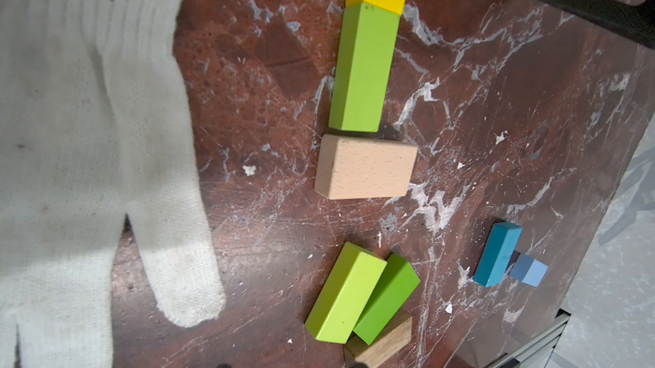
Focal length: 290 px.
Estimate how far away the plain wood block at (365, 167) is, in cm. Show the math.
True size ≈ 3.0 cm
Endpoints: (363, 198), (368, 139)
Size in pixels = √((368 - 363)² + (198 - 139)²) = 59 px
Depth = focal length · true size / size in pixels = 290 · 3.0 / 59 = 14.7 cm
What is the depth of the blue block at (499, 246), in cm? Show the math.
True size ≈ 6.3 cm
Endpoints: (484, 286), (509, 223)
Size in pixels = √((509 - 484)² + (286 - 223)²) = 68 px
Depth = focal length · true size / size in pixels = 290 · 6.3 / 68 = 26.9 cm
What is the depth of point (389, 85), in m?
0.16
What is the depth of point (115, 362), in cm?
13.4
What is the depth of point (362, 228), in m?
0.19
